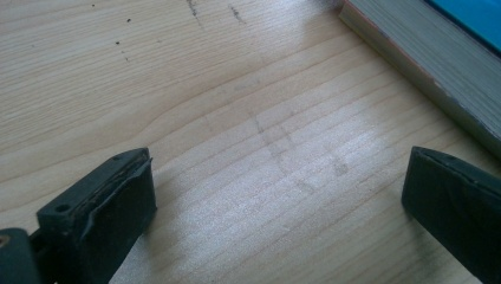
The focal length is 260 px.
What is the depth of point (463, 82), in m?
0.095
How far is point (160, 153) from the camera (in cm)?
10.7
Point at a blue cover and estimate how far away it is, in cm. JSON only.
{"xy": [475, 14], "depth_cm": 8.9}
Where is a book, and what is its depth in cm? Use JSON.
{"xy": [442, 59], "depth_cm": 10.0}
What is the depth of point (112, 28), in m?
0.139
